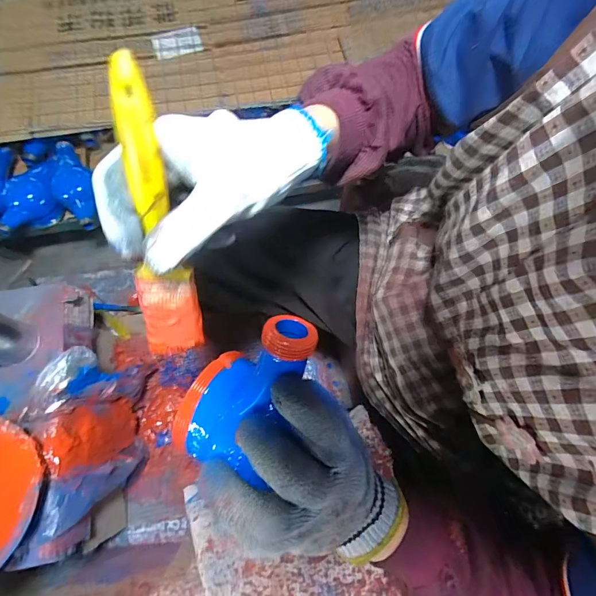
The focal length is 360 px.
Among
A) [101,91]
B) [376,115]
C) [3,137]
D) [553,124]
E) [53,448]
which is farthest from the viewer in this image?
[101,91]

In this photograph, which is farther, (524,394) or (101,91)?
(101,91)

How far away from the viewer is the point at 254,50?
819 mm

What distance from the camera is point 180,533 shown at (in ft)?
2.283

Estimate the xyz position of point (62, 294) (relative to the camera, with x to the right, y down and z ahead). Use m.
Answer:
(-0.364, -0.006, 0.555)

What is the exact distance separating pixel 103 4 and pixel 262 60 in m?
0.380

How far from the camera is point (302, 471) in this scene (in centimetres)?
18.7

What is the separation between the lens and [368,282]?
473mm

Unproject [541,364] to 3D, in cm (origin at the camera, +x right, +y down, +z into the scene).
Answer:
(16.4, 4.5, 24.2)

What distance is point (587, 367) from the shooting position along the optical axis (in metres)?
0.217

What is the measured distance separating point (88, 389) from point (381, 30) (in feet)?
3.231

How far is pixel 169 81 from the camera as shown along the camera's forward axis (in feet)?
2.555

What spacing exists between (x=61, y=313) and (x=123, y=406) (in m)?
0.193

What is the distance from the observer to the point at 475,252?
0.283 m

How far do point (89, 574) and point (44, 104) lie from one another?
0.877 metres

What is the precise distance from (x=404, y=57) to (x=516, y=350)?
26.8 cm

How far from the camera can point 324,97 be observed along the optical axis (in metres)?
0.287

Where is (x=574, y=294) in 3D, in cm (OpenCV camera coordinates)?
(15.3, -0.2, 19.8)

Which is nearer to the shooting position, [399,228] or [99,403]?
[399,228]

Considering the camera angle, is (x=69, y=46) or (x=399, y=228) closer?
(x=399, y=228)

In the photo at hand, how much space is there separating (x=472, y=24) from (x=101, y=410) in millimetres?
662

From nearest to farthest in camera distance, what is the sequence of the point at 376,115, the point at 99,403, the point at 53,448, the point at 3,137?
1. the point at 376,115
2. the point at 53,448
3. the point at 99,403
4. the point at 3,137

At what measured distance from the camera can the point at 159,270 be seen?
0.196m
